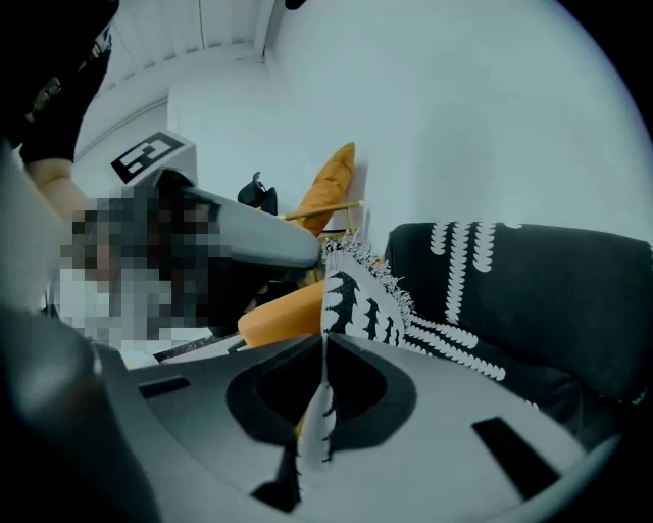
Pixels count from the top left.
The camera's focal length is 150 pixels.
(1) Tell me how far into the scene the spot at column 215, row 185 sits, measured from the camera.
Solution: roughly 95.2 cm
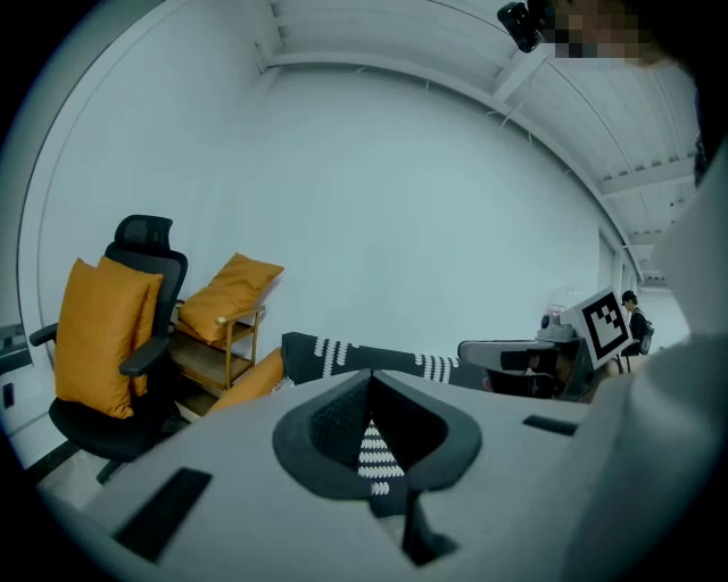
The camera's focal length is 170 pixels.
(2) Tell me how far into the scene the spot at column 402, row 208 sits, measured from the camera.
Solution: roughly 93.6 cm
